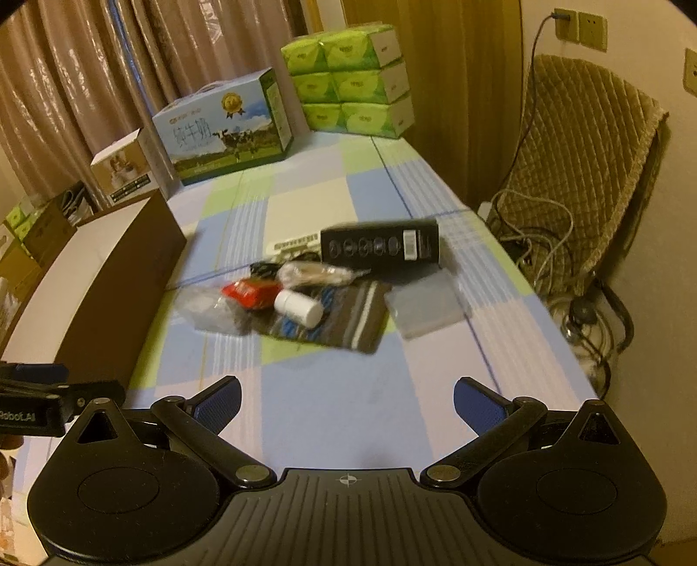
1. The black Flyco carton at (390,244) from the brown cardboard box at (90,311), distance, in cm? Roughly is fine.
35 cm
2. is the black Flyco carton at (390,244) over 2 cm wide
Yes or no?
Yes
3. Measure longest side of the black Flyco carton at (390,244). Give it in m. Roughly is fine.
0.13 m
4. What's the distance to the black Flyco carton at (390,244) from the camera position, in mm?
335 mm
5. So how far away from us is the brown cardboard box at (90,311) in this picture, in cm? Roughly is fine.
29 cm
